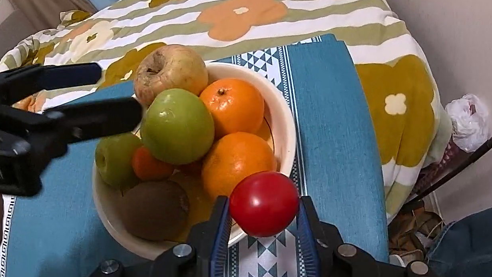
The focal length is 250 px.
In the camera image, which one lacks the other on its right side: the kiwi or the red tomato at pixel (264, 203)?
the red tomato

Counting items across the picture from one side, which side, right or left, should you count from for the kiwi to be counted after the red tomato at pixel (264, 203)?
right

